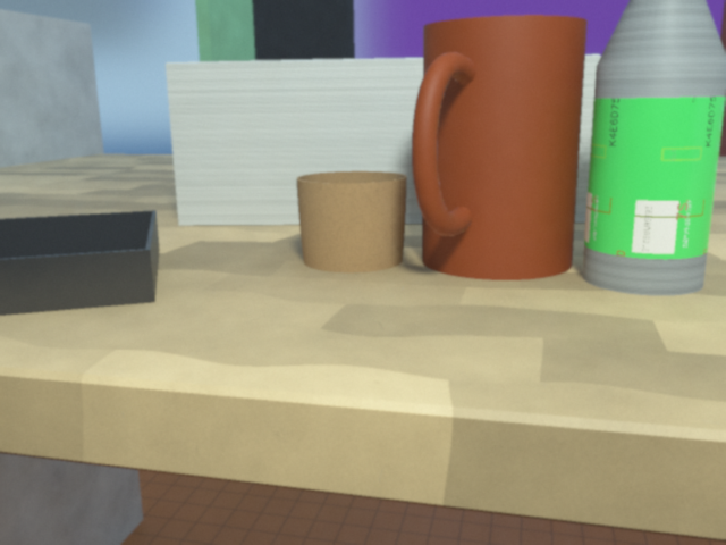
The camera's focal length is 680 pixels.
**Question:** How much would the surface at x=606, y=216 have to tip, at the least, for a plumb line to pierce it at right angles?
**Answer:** about 90°

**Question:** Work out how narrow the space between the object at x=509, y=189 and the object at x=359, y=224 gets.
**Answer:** about 0.007 meters

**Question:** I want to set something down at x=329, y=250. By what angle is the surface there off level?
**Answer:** about 86°

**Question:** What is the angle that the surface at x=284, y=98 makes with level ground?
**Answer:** about 90°

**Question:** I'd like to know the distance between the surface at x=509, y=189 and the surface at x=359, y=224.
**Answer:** about 0.068 meters

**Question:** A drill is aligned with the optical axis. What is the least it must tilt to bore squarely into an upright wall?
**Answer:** about 14°

